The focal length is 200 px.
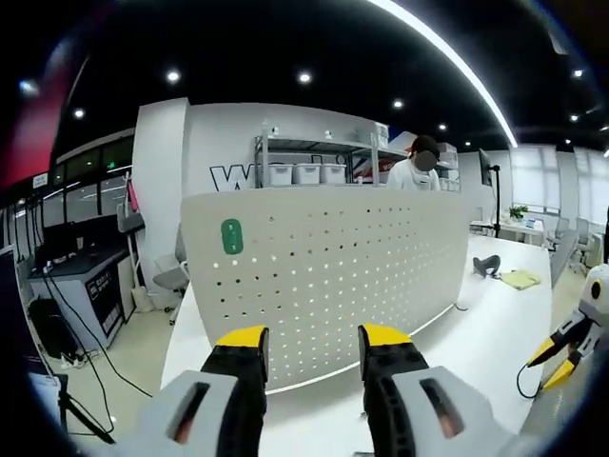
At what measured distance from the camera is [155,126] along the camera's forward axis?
1649 millimetres

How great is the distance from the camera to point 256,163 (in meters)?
2.480

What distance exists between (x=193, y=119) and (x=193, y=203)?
108.98 inches

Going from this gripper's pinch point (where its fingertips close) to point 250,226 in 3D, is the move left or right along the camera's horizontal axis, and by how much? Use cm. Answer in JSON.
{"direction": "left", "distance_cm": 7.2}

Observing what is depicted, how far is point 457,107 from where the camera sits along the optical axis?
8.117ft

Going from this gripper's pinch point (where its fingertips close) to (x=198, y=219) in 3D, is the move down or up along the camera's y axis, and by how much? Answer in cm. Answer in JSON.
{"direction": "up", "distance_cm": 6.7}

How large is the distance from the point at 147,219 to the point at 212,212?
7.762 feet

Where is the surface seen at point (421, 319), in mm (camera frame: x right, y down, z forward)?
(299, 231, 445)

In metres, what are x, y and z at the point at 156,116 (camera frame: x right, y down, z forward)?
(-1.902, -1.446, 1.626)

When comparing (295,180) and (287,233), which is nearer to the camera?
(287,233)

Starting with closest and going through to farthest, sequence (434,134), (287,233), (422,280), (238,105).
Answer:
1. (287,233)
2. (422,280)
3. (238,105)
4. (434,134)

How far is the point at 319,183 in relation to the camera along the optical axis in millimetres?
2354

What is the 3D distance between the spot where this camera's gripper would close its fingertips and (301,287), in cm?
16.4

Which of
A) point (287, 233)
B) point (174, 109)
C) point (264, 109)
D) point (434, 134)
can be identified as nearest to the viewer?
point (287, 233)

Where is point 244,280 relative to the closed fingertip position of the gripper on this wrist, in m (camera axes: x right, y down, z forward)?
(-0.084, 0.012, 0.127)

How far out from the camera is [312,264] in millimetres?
288

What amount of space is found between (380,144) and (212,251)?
302.5cm

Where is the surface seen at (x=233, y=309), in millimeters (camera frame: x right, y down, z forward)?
(-106, 106, 251)

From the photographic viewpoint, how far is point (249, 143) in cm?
243.0

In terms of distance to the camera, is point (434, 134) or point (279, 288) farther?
point (434, 134)

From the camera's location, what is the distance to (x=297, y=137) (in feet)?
6.956

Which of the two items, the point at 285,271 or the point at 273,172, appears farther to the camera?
the point at 273,172

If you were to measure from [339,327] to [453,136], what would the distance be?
5653 millimetres

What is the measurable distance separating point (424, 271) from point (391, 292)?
0.115 m

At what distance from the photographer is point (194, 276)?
8.84 inches

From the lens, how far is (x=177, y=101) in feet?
5.599

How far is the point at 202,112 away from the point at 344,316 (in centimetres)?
293.3
